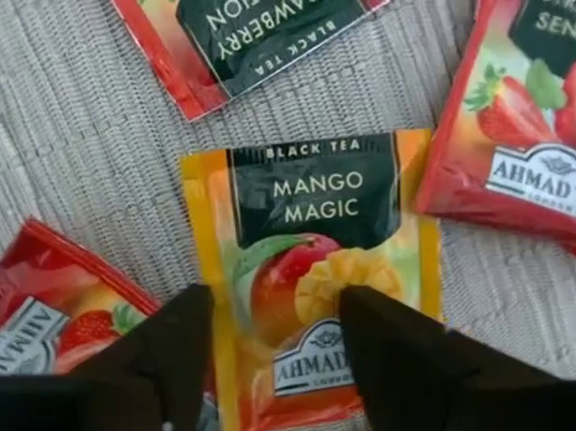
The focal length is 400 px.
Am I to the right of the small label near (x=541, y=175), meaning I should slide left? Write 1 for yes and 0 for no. 0
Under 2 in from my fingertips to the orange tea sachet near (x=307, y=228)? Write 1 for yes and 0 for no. 1
